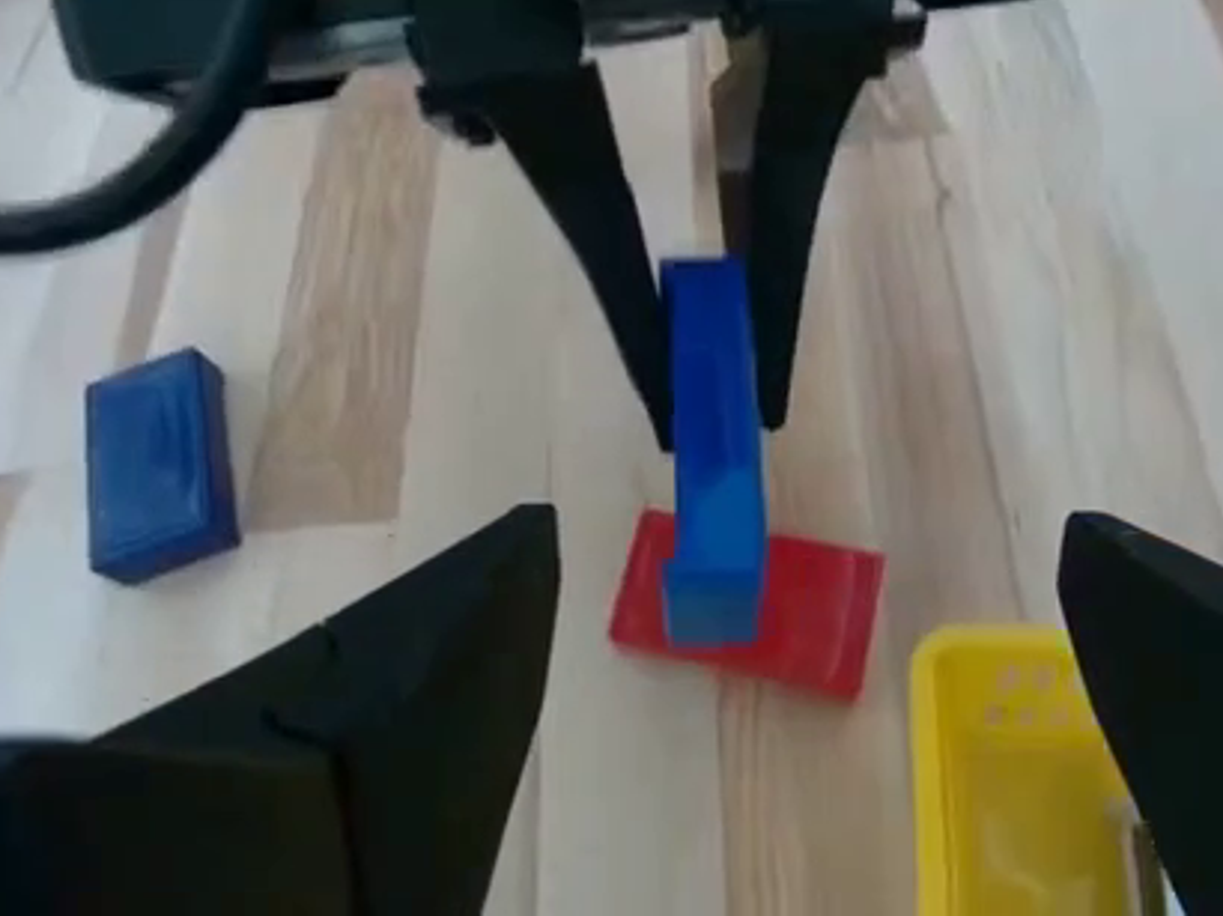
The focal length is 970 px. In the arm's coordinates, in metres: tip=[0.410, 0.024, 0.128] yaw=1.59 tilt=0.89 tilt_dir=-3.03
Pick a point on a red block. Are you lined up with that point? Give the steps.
Red block: at (803, 651)
Where the gripper would land if lowered vertically: (838, 759)
Error right in the image ≈ -0.007 m
Error up in the image ≈ 0.022 m
Image right, in the arm's axes = (cos(yaw), sin(yaw)) = (cos(1.59), sin(1.59)) = (-0.019, 1.000)
Image up, in the arm's axes = (-sin(yaw), cos(yaw)) = (-1.000, -0.019)
Move = error right · image right + error up · image up = -0.007 · (-0.019, 1.000) + 0.022 · (-1.000, -0.019) = (-0.022, -0.007) m
New position = tip + move = (0.410, 0.024) + (-0.022, -0.007) = (0.388, 0.017) m
Length of the move = √((-0.022)² + (-0.007)²) = 0.023 m
Lined up (within 0.02 m)? 0.023 ≥ 0.02, so no
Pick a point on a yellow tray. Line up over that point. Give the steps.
Yellow tray: at (1015, 777)
Where the gripper would land if lowered vertically: (838, 759)
Error right in the image ≈ 0.040 m
Error up in the image ≈ -0.005 m
Image right, in the arm's axes = (cos(yaw), sin(yaw)) = (cos(1.59), sin(1.59)) = (-0.019, 1.000)
Image up, in the arm's axes = (-sin(yaw), cos(yaw)) = (-1.000, -0.019)
Move = error right · image right + error up · image up = 0.040 · (-0.019, 1.000) + (-0.005) · (-1.000, -0.019) = (0.004, 0.040) m
New position = tip + move = (0.410, 0.024) + (0.004, 0.040) = (0.414, 0.064) m
Length of the move = √(0.004² + 0.040²) = 0.040 m
Already lined up (within 0.02 m)? 0.040 ≥ 0.02, so no
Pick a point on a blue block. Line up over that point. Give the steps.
Blue block: at (162, 499)
Where the gripper would land if lowered vertically: (838, 759)
Error right in the image ≈ -0.180 m
Error up in the image ≈ 0.067 m
Image right, in the arm's axes = (cos(yaw), sin(yaw)) = (cos(1.59), sin(1.59)) = (-0.019, 1.000)
Image up, in the arm's axes = (-sin(yaw), cos(yaw)) = (-1.000, -0.019)
Move = error right · image right + error up · image up = -0.180 · (-0.019, 1.000) + 0.067 · (-1.000, -0.019) = (-0.064, -0.181) m
New position = tip + move = (0.410, 0.024) + (-0.064, -0.181) = (0.346, -0.157) m
Length of the move = √((-0.064)² + (-0.181)²) = 0.192 m
Already lined up (within 0.02 m)? 0.192 ≥ 0.02, so no
